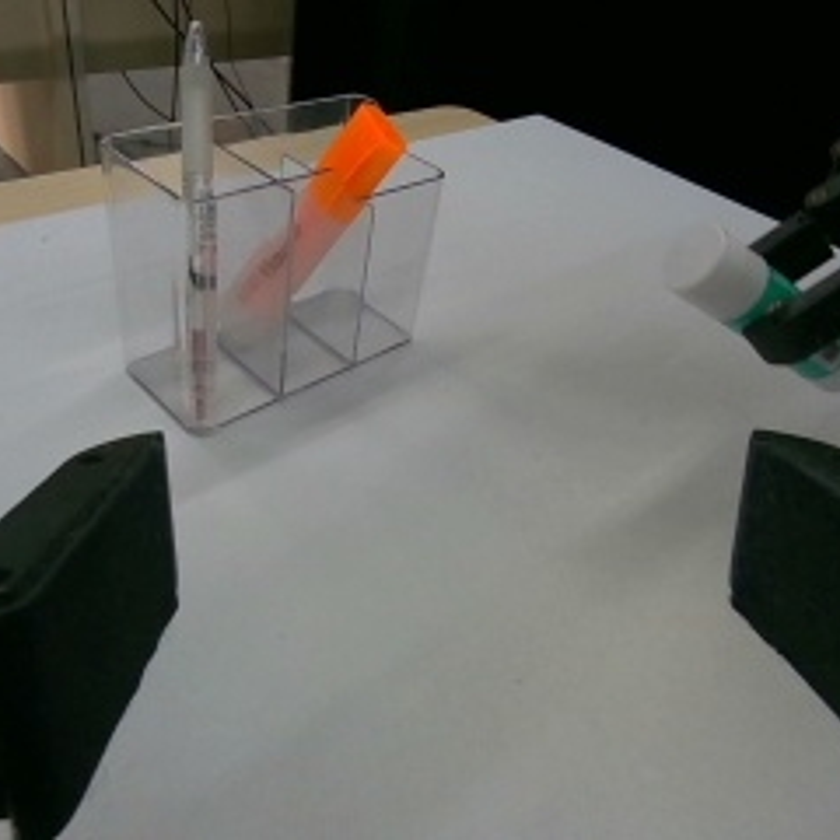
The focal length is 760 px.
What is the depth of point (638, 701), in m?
0.242
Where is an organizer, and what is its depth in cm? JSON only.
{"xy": [365, 278], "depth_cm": 32.1}
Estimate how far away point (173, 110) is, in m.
2.195
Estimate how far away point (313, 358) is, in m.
0.327
